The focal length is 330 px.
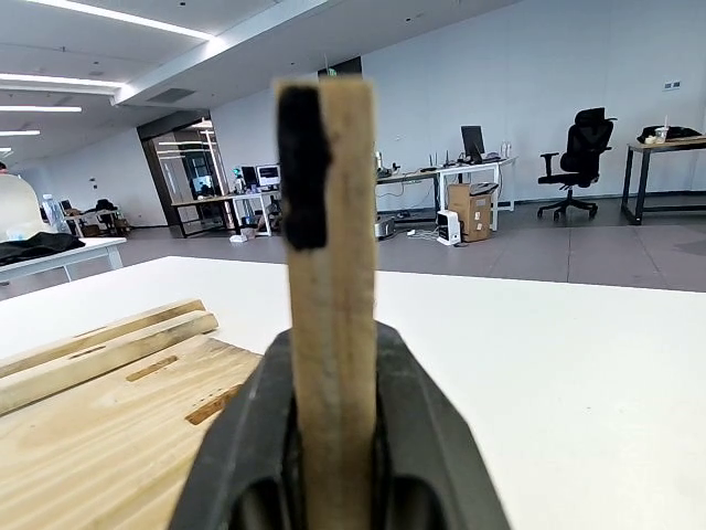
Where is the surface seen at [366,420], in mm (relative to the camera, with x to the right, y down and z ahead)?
(3, 23, 59)

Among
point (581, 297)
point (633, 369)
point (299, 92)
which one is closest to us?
point (299, 92)

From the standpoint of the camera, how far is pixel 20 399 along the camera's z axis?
23.1cm

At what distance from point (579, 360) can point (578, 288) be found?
0.131 meters

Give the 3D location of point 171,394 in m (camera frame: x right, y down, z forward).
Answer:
(-0.111, 0.064, 0.211)

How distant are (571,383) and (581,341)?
0.175 feet

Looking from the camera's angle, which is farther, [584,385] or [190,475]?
[584,385]

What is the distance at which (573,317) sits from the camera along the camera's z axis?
28.1 cm

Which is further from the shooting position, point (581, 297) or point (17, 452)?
point (581, 297)

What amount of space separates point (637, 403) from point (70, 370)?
1.236 ft

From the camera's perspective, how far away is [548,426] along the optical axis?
0.183 meters

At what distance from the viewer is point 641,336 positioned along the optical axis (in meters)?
0.244

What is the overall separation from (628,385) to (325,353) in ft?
0.756

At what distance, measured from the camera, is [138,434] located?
18.0cm

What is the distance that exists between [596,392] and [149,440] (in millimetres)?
254

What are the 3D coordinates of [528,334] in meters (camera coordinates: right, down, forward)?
(0.145, 0.033, 0.269)

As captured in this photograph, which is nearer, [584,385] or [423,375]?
[423,375]

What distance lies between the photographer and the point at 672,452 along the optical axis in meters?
0.159

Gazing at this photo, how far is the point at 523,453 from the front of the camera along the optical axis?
172 millimetres

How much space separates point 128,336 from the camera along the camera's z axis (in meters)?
0.299

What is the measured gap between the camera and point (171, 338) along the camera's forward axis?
0.294 metres

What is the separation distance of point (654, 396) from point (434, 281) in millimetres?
244

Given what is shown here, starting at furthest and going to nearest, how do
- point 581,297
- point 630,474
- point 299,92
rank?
point 581,297 → point 630,474 → point 299,92
